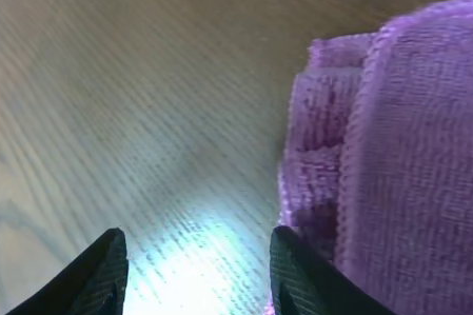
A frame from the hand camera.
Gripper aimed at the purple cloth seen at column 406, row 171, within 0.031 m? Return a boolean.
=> False
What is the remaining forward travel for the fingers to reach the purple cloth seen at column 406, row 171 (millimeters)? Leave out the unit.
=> 20
